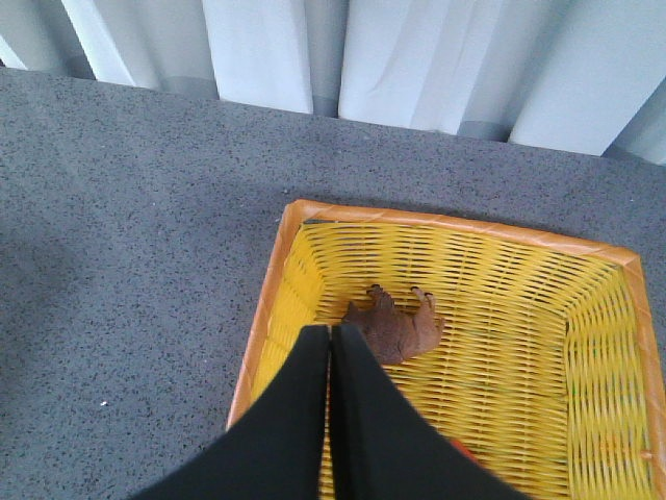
Can you tell if the spot at (279, 150) is more than 40 centimetres away from the camera? yep
does the yellow basket at (609, 345) exceed 60 centimetres in distance from the camera nope
Please estimate how far the yellow basket at (609, 345) lies from the spot at (583, 71). In cm, please. Round it. Around 23 centimetres.
What's the range from the camera to the spot at (84, 124)? In cm, please. Round it. About 52 centimetres from the camera.
